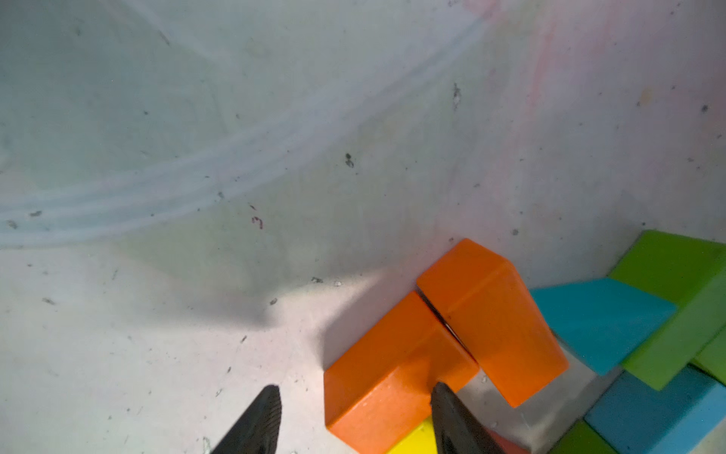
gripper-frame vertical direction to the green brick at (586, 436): down
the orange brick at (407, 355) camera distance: 9.8 cm
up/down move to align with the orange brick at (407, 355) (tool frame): up by 0.6 cm
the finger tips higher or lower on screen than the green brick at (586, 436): higher
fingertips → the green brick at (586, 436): 16.9 cm
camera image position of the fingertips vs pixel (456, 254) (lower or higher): lower
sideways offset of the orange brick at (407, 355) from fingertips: right by 1.9 cm
